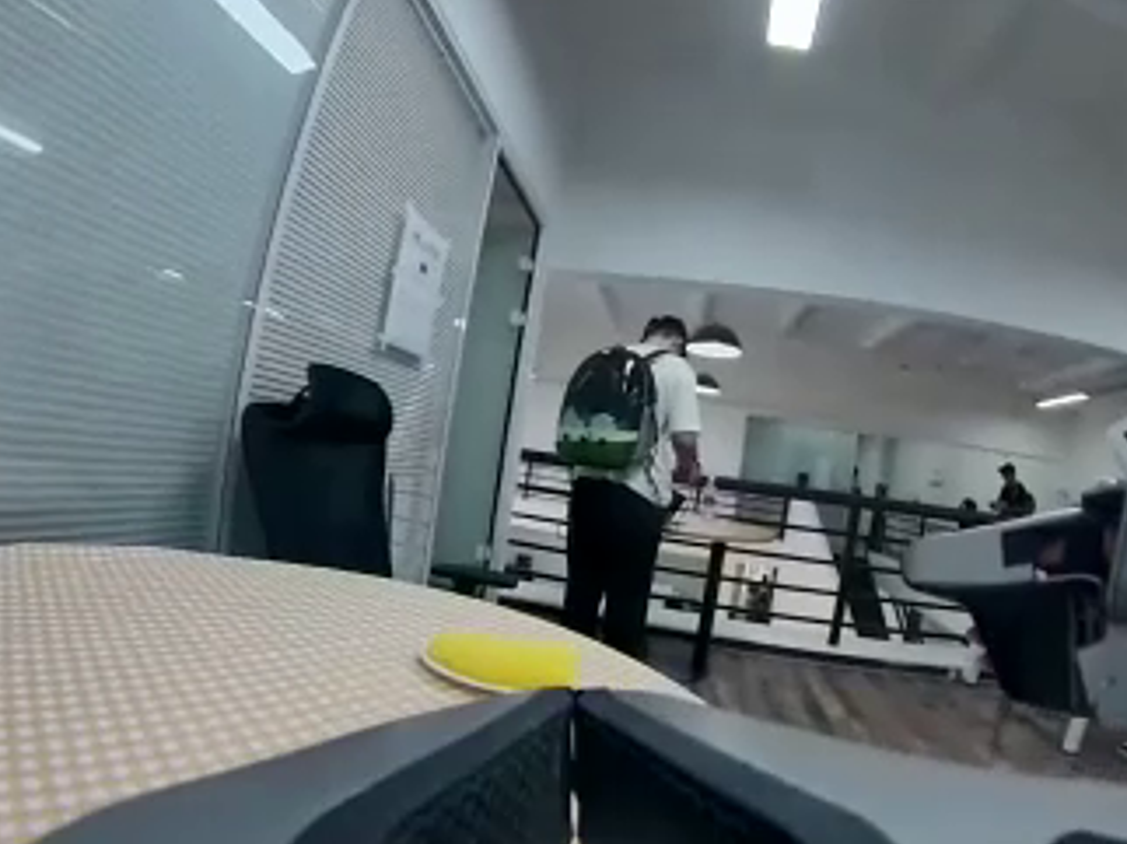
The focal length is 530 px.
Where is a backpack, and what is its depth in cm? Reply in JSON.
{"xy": [603, 429], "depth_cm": 185.6}
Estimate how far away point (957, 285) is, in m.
2.64
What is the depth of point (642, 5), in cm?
237.1
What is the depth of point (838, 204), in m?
2.80
